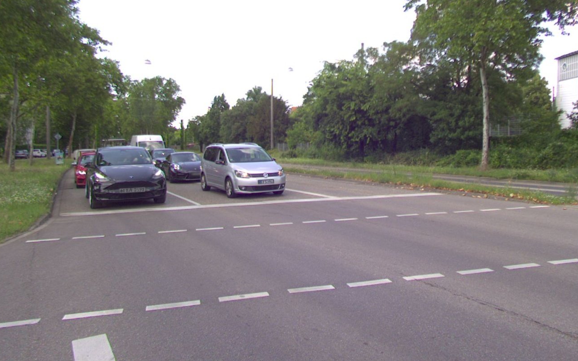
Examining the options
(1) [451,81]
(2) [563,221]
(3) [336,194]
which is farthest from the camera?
(1) [451,81]

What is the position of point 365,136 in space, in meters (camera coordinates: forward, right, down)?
(35.89, 6.24, -3.42)

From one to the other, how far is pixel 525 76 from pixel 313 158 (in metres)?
25.2

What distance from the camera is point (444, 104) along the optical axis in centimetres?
2939

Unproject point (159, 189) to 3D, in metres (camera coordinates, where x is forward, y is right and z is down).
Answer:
(12.08, -3.43, 0.21)

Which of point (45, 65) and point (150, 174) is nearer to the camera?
point (150, 174)

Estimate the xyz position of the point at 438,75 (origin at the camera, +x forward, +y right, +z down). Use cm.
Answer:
(2888, 986, -671)

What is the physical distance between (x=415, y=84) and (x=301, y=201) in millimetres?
21928

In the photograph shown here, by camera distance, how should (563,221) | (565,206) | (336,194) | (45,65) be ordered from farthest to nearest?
(45,65) → (336,194) → (565,206) → (563,221)

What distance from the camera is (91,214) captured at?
1118 cm

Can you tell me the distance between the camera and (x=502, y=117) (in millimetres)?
31569

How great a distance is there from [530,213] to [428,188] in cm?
499

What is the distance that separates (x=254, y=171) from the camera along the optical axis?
43.3 ft

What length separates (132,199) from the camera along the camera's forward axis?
11.7 meters

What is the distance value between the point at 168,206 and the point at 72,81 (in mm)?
32827

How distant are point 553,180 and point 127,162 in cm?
1719

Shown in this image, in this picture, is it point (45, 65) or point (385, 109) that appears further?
point (385, 109)

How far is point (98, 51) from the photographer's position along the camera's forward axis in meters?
27.5

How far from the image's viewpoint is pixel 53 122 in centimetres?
5991

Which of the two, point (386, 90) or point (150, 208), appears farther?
point (386, 90)

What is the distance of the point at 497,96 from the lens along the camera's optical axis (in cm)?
2910

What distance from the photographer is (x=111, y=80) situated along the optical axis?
138 ft

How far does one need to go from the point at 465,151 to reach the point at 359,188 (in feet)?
51.8
